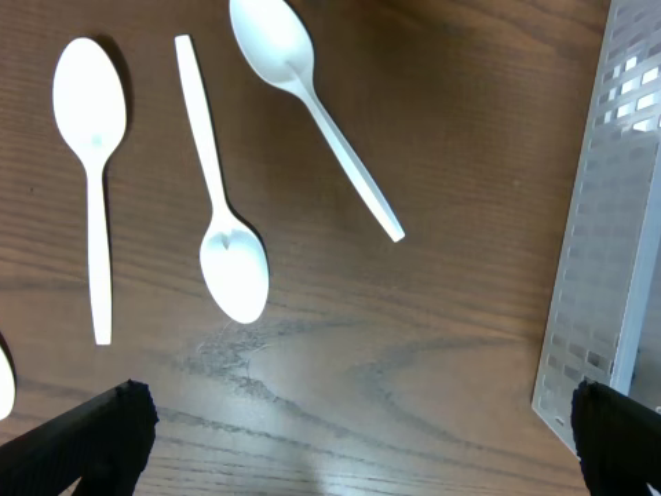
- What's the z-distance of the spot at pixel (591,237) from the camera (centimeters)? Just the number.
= 24.5
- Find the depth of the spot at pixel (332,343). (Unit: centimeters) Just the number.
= 27.4
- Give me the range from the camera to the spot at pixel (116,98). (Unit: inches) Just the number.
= 10.1
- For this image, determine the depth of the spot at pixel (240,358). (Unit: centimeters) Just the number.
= 27.2
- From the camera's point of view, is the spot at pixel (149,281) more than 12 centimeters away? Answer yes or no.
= Yes.
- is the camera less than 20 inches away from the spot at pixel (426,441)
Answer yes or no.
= Yes.
